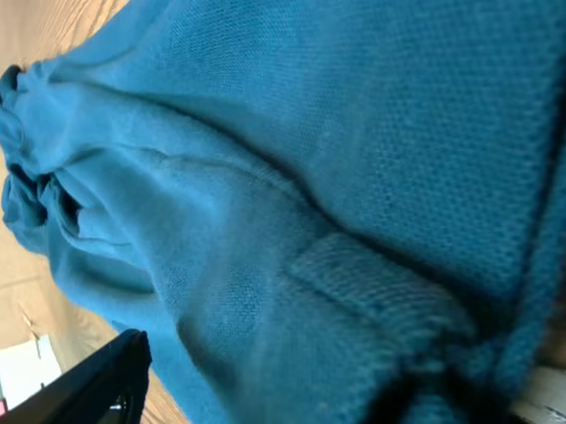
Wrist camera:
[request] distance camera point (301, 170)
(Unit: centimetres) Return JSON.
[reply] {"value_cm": 10}
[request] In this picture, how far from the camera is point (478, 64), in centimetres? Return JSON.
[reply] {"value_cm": 6}
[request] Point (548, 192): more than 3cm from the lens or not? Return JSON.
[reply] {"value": true}
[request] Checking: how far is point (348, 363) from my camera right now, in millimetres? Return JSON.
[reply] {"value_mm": 69}
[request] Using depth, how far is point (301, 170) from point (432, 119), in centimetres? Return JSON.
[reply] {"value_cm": 4}
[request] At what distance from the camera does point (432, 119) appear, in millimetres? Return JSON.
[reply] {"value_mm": 68}
